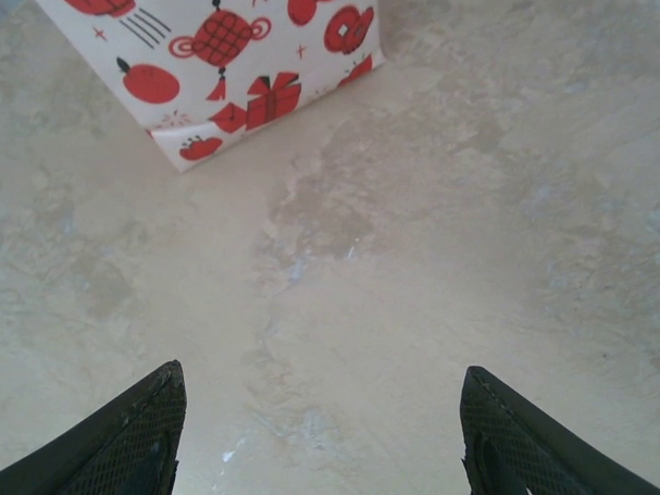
Query: distance from camera to the spot at pixel (506, 408) in centimetres? Answer in JSON.
Result: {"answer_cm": 7.5}
Query: Could you estimate how much farther the spot at pixel (273, 454) is from the camera than the spot at pixel (91, 478) in centimetres? Answer in JSON.
Result: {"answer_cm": 21.5}
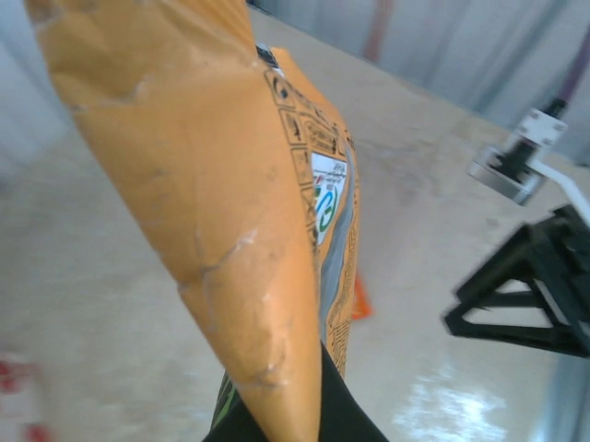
Query: distance from camera to the spot at pixel (53, 144) in centimetres? Answer in JSON.
Result: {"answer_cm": 50.6}
Query: Could you estimate how much farther the spot at pixel (166, 340) is from the camera than the spot at pixel (228, 234) in centimetres? Answer in JSON.
Result: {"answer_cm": 33.8}
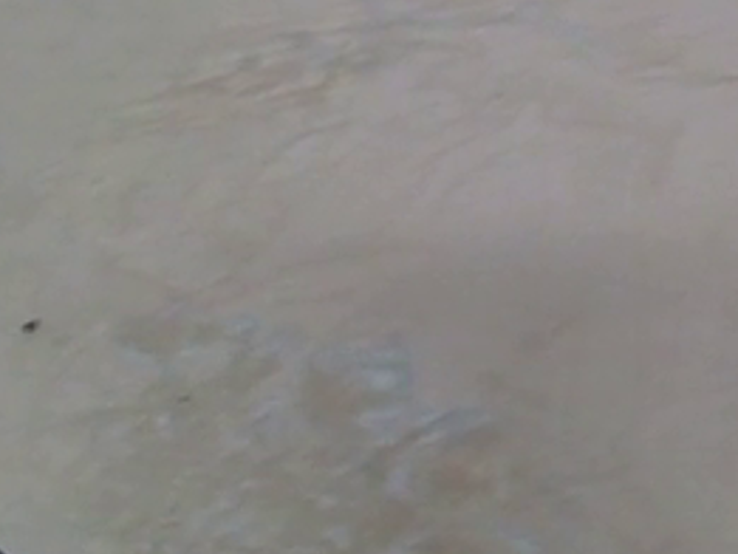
Query: distance from camera to the spot at pixel (205, 247) in centimetres? Answer in JSON.
Result: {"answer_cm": 27.6}
